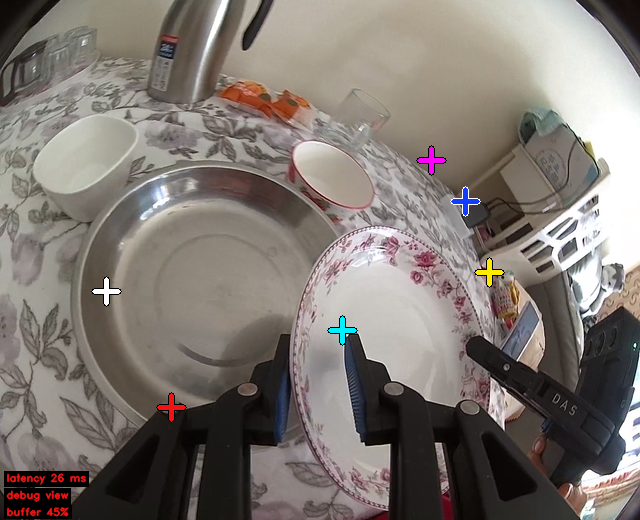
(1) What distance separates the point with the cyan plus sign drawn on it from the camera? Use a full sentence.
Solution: The depth of the point with the cyan plus sign drawn on it is 5.8 inches.
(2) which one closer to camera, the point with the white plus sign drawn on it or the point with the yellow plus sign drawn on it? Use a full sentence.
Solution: Between the point with the white plus sign drawn on it and the point with the yellow plus sign drawn on it, the one that comes first in depth is the point with the white plus sign drawn on it.
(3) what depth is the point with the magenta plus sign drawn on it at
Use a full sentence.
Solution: As far as I can tell, the point with the magenta plus sign drawn on it is 25.3 inches from the camera.
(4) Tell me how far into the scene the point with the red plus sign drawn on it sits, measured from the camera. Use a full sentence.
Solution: The distance between the lens and the point with the red plus sign drawn on it is 2.4 inches.
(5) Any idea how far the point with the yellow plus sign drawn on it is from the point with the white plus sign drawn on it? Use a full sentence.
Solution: From the point with the yellow plus sign drawn on it to the point with the white plus sign drawn on it it is 29.7 inches.
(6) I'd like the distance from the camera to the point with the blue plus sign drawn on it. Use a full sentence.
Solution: Looking through the camera, the point with the blue plus sign drawn on it is about 27.8 inches away.
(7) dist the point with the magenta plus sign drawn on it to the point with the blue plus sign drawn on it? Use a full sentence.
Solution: A straight line from the point with the magenta plus sign drawn on it to the point with the blue plus sign drawn on it would be 7.3 inches long.
